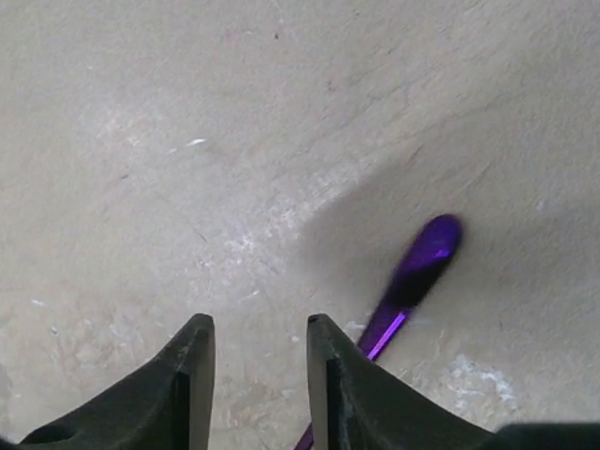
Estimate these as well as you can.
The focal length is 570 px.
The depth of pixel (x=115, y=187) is 19.0 cm.
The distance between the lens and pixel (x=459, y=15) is 13.9 cm.
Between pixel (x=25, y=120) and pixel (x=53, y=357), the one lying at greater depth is pixel (x=53, y=357).
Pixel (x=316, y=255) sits 17.1 cm from the camera.
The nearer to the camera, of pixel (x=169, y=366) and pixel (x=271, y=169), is pixel (x=169, y=366).
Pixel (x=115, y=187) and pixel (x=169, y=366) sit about 10.4 cm from each other.
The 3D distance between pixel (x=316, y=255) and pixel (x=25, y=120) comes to 11.3 cm.
